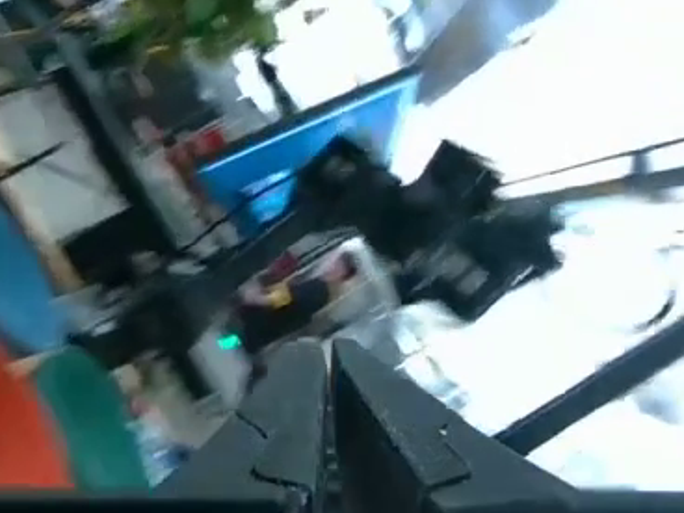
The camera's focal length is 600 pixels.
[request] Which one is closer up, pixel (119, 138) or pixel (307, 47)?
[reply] Pixel (119, 138).
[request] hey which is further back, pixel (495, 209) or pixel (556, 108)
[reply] Pixel (556, 108).
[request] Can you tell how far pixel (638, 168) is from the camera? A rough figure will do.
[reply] 11 feet.
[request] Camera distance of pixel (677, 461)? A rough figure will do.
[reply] 12 feet.
